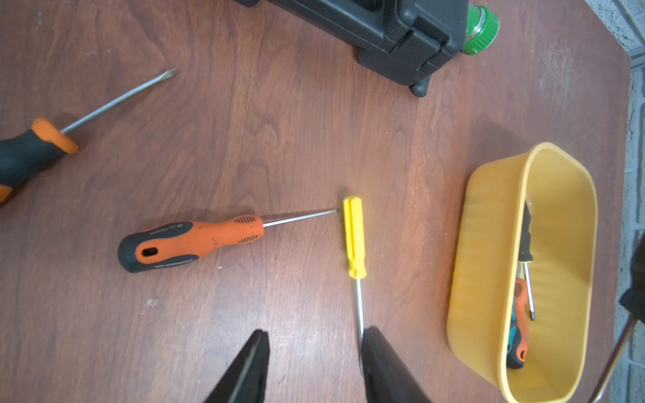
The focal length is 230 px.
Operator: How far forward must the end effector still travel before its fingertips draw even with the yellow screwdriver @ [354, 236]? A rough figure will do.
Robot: The yellow screwdriver @ [354, 236]: 10 cm.
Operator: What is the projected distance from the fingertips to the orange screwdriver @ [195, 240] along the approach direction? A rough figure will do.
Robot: That'd be 6 cm.
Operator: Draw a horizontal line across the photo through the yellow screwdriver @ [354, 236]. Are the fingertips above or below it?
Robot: The fingertips appear below the yellow screwdriver @ [354, 236] in the photo.
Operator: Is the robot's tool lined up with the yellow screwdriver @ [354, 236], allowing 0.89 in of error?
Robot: No
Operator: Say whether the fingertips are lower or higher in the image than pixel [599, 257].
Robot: In the image, the fingertips appear lower than pixel [599, 257].
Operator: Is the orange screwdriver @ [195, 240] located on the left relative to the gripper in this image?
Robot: Yes
